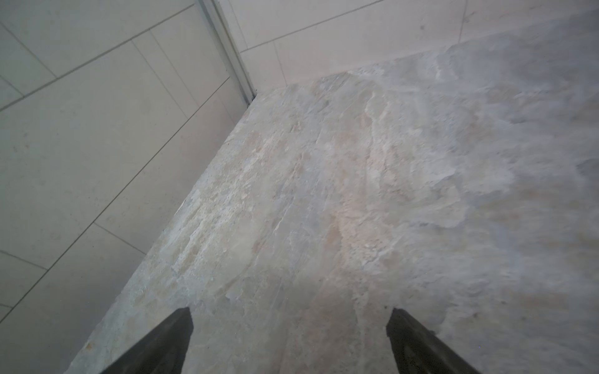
From where the camera sits, does the spot at (446, 106) lie nearer than the spot at (514, 170)? Yes or no?
Answer:
no
Which is further into the scene, the spot at (338, 71) or the spot at (503, 228)?
Answer:
the spot at (338, 71)
Distance between the spot at (514, 170) and the spot at (403, 278) please
Measure in metres.
Answer:
0.127 m
Estimate the distance between the camera and the spot at (321, 76). Measure in metres.
Answer:
0.416 m
Let me know the depth of the spot at (403, 278). Measure in metres.
Answer:
0.147 m
Quick one: depth of the spot at (451, 192)? Measure in metres.
Answer:
0.174 m
